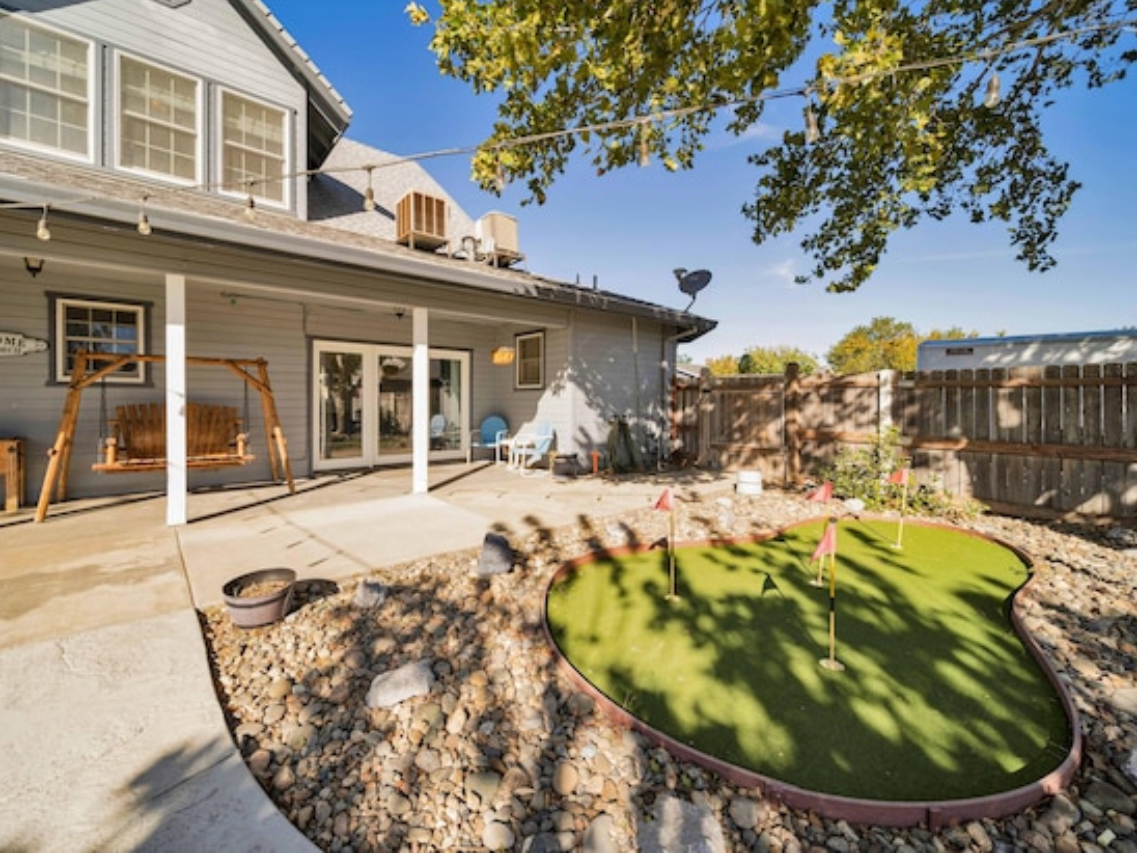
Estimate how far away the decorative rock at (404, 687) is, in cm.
238.7
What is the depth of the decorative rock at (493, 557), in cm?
369.9
